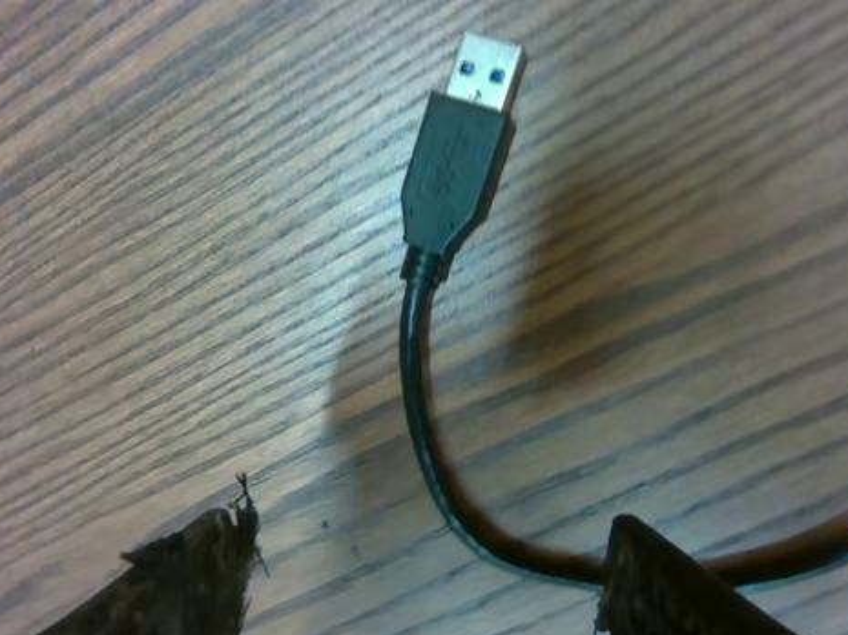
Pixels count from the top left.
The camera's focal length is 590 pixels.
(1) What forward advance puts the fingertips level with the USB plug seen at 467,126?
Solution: Something like 0.045 m.
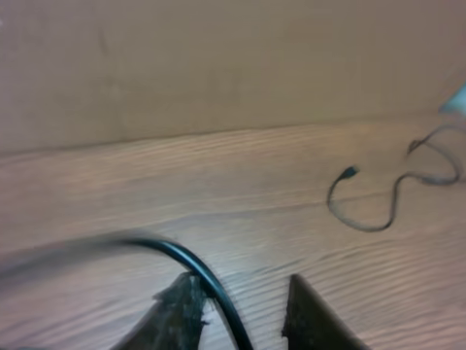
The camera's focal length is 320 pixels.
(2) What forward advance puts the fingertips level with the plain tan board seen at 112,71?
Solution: Something like 0.366 m.
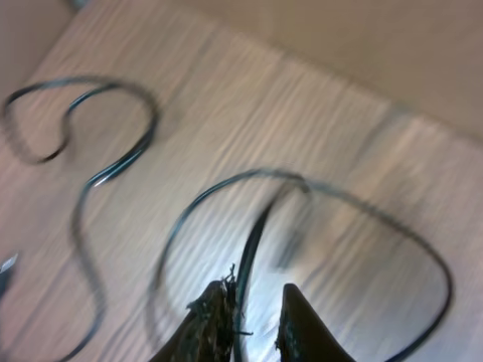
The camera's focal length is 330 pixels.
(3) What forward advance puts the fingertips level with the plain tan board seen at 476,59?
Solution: Something like 0.166 m.
